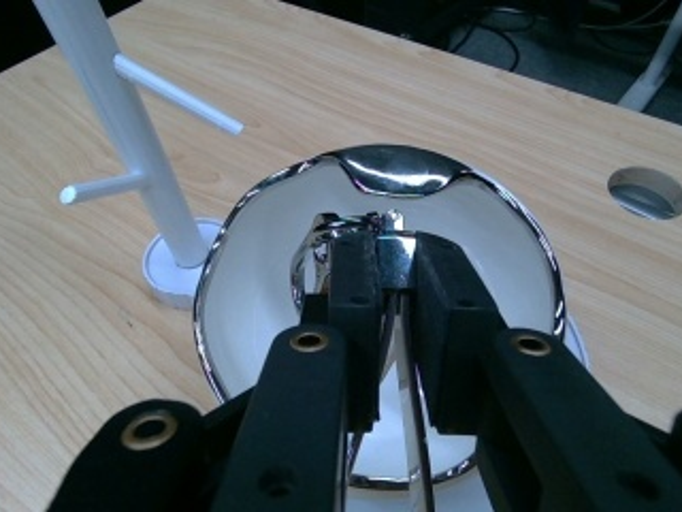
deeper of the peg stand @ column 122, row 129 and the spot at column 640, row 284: The spot at column 640, row 284
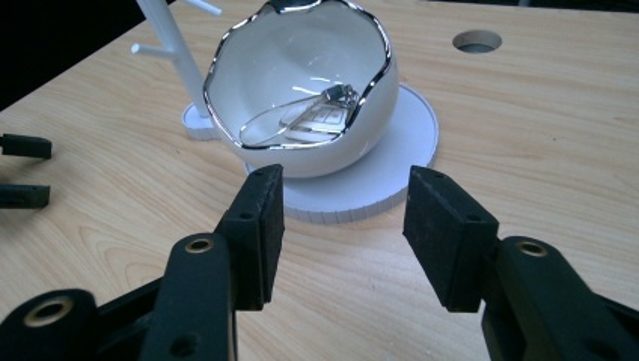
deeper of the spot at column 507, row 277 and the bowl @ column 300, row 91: The bowl @ column 300, row 91
